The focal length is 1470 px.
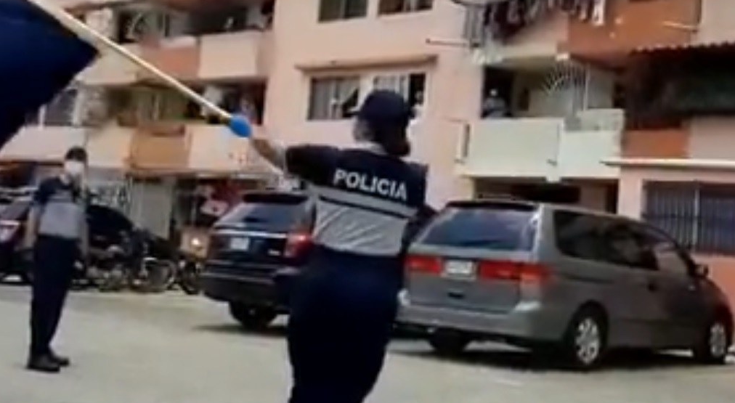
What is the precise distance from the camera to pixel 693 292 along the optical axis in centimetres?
1600

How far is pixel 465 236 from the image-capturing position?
565 inches

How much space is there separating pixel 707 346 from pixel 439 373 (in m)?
4.63

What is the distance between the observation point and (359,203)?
16.6 ft

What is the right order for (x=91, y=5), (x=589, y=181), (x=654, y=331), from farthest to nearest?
(x=91, y=5)
(x=589, y=181)
(x=654, y=331)

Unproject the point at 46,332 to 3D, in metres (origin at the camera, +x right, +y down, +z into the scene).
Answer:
(-2.40, 0.98, 11.16)

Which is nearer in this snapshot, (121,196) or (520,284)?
(520,284)

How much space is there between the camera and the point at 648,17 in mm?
25053

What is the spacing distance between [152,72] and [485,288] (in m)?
8.63

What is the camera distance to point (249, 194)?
17781mm

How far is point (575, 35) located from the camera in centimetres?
2675

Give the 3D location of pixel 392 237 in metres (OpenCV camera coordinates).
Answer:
(0.09, 0.13, 5.11)

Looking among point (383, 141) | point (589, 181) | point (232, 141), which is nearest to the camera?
point (383, 141)

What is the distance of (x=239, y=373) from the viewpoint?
11829mm

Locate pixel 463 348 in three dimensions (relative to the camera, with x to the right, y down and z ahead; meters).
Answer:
(1.02, 1.56, 15.71)

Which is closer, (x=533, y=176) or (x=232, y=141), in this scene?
(x=533, y=176)

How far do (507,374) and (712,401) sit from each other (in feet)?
6.32

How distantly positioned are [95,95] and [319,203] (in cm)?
4009

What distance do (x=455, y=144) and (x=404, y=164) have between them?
80.7ft

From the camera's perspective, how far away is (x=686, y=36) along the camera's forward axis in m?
24.3

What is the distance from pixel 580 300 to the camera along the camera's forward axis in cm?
1410

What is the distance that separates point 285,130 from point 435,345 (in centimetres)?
1981

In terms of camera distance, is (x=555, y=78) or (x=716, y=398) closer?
(x=716, y=398)
